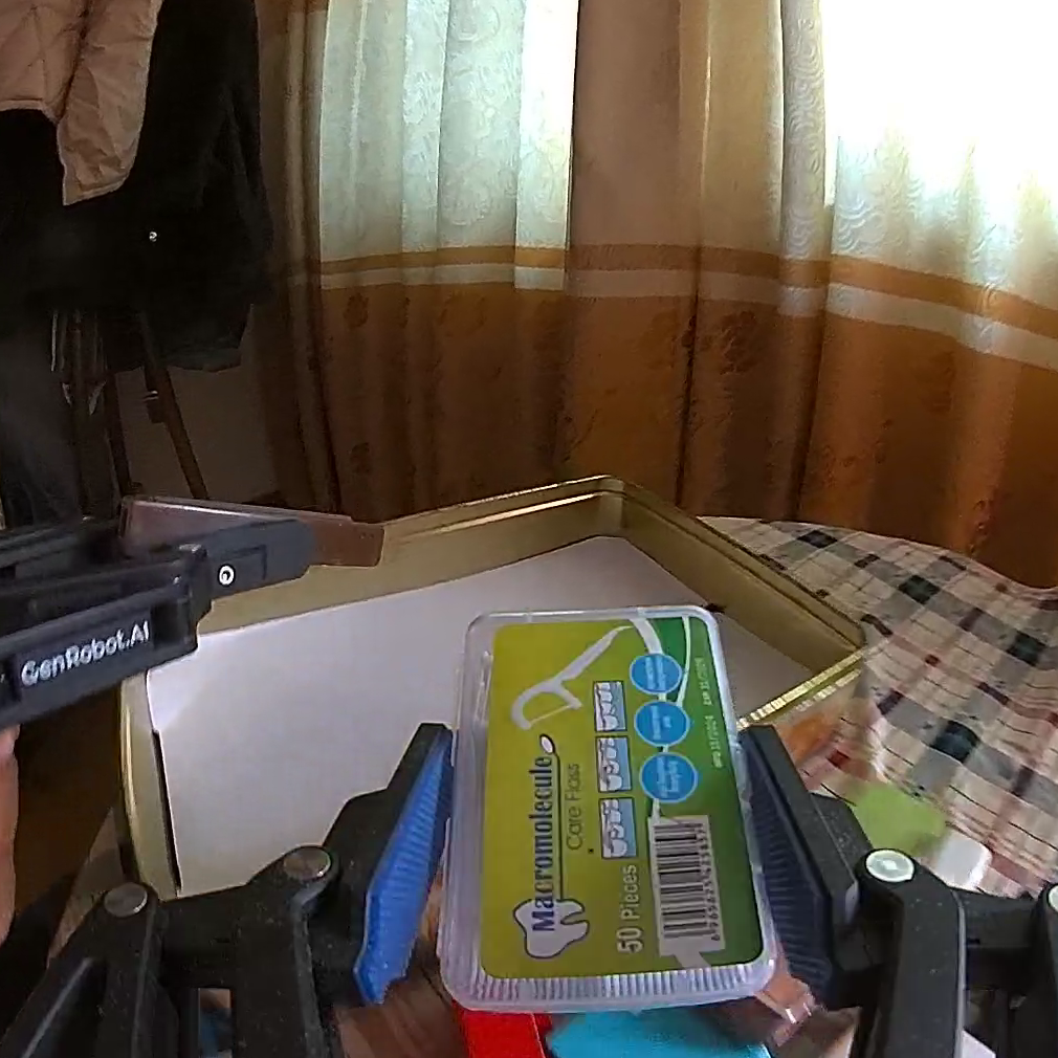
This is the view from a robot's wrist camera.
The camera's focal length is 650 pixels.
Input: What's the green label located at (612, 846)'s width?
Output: Probably around 4.2 centimeters.
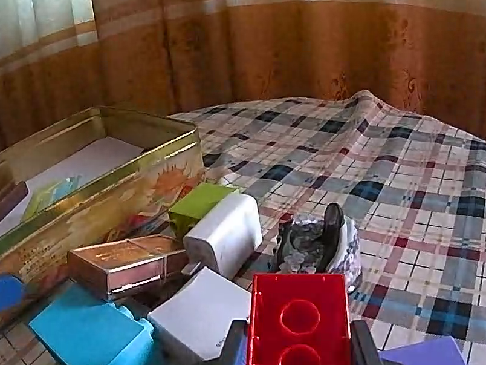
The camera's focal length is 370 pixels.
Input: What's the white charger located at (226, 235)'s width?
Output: Probably around 3.5 centimeters.
